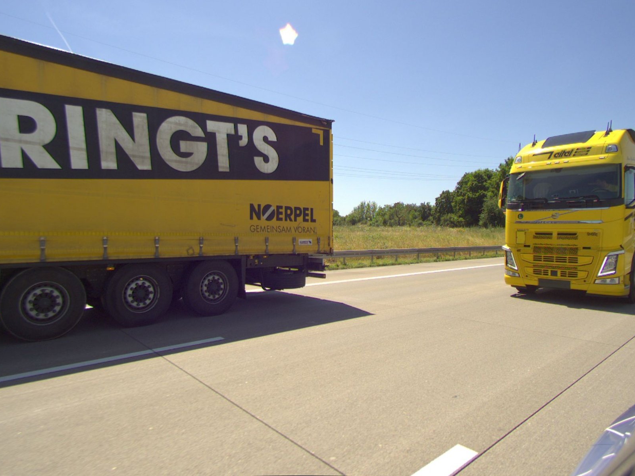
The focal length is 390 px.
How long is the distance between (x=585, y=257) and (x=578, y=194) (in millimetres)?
1331

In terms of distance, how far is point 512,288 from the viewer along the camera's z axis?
34.9 feet

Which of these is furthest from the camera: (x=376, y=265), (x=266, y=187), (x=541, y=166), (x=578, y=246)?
(x=376, y=265)

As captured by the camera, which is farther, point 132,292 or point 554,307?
point 554,307

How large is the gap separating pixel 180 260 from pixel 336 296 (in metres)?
3.76

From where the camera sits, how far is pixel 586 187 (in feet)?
34.6

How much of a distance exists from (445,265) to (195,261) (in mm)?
13713

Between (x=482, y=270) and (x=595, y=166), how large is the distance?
25.2 feet

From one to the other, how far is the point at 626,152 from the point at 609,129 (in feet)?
3.66

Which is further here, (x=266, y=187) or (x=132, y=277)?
(x=266, y=187)

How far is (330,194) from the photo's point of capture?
904cm

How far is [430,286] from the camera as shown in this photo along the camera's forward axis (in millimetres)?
11182

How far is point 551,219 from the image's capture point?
930 centimetres

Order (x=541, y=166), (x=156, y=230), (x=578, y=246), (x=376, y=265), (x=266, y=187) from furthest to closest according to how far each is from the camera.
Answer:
(x=376, y=265) > (x=541, y=166) > (x=578, y=246) > (x=266, y=187) > (x=156, y=230)

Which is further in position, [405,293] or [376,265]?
[376,265]

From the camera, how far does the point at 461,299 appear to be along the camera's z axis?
9025 millimetres

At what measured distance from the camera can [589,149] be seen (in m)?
8.92

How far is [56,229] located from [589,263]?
33.2 ft

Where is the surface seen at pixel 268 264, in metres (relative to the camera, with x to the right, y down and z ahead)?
(-1.08, 0.56, 8.57)

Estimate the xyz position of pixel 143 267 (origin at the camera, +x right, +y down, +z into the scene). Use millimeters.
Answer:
(-3002, 495, 6662)

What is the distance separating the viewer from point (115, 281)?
7.00 metres

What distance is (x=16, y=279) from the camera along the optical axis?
550cm

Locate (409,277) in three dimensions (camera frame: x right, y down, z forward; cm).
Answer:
(303, 128, 1323)
